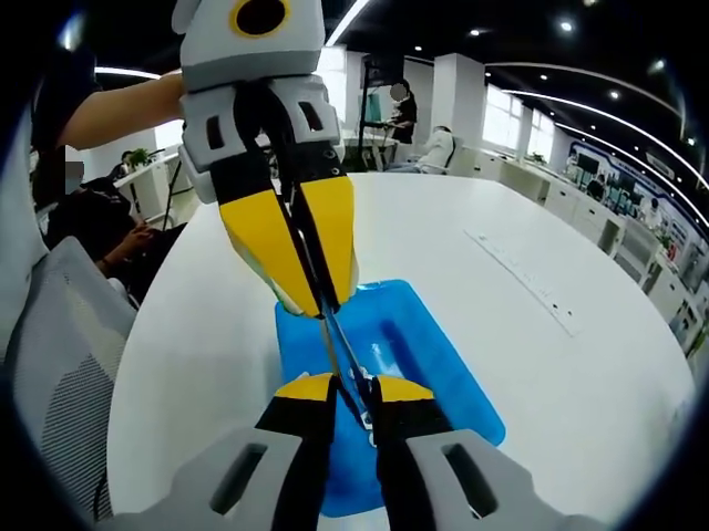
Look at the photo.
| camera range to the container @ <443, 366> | 0.161 m |
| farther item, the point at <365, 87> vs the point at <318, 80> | the point at <365, 87> |
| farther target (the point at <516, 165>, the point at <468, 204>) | the point at <516, 165> |
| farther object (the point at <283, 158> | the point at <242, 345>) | the point at <242, 345> |
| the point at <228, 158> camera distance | 0.074 m |
